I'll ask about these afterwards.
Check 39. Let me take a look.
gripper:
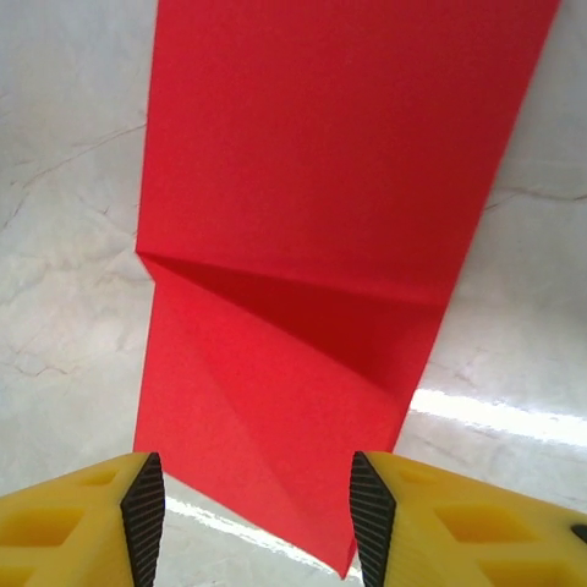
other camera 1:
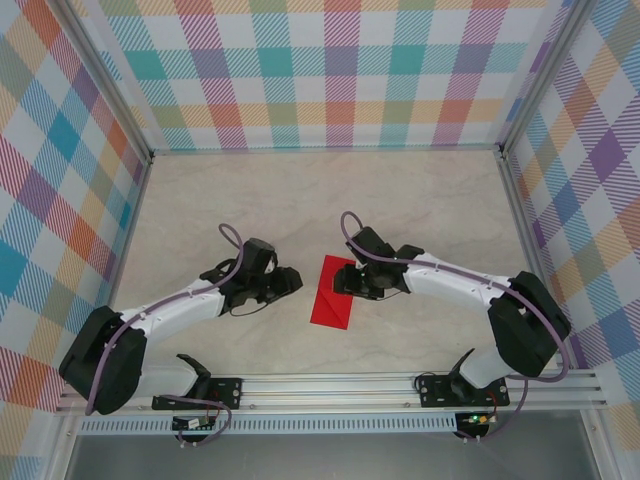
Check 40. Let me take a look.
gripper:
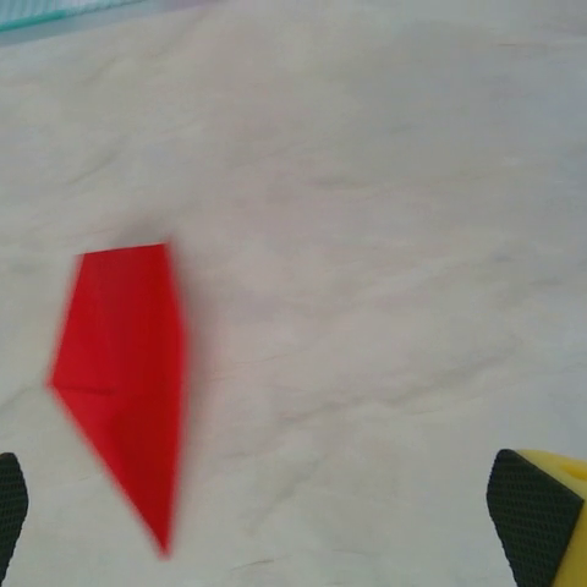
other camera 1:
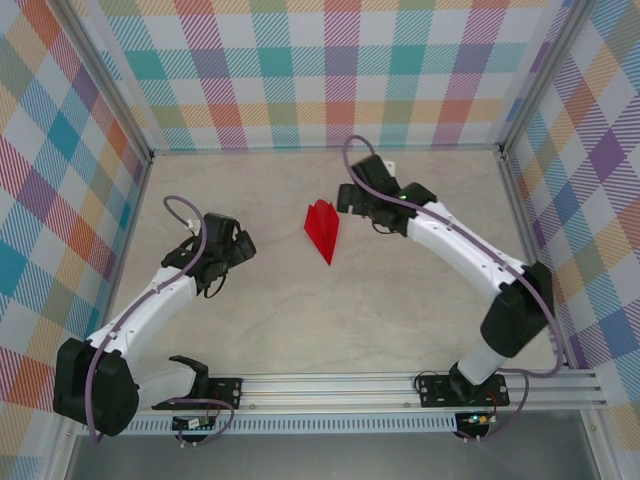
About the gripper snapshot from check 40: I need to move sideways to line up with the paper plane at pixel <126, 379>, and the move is 78 mm left.
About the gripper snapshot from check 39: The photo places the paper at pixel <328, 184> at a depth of 137 mm.
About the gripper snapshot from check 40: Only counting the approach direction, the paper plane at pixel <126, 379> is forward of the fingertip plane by 176 mm.
